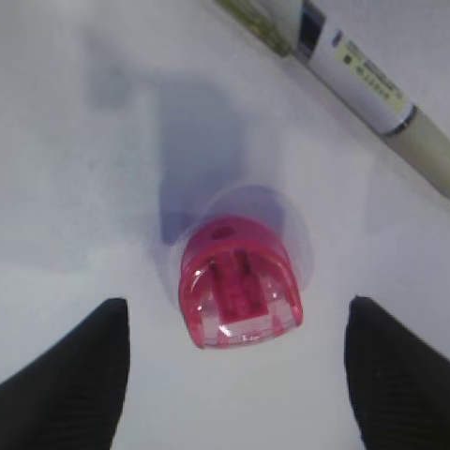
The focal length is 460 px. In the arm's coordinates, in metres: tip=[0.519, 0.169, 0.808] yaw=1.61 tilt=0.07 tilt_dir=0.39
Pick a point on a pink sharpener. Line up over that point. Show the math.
Pink sharpener: at (240, 282)
Where the gripper would land: (237, 289)
Error right in the picture ≈ 0.001 m
Error up in the picture ≈ 0.002 m
Picture right, in the arm's axes = (cos(yaw), sin(yaw)) = (cos(1.61), sin(1.61)) = (-0.039, 0.999)
Picture up, in the arm's axes = (-sin(yaw), cos(yaw)) = (-0.999, -0.039)
Move = error right × picture right + error up × picture up = 0.001 × (-0.039, 0.999) + 0.002 × (-0.999, -0.039) = (-0.002, 0.001) m
New position = tip + move = (0.519, 0.169) + (-0.002, 0.001) = (0.517, 0.170) m
Distance to move = √((-0.002)² + 0.001²) = 0.002 m
Lined up already (within 0.02 m)? 0.002 < 0.02, so yes
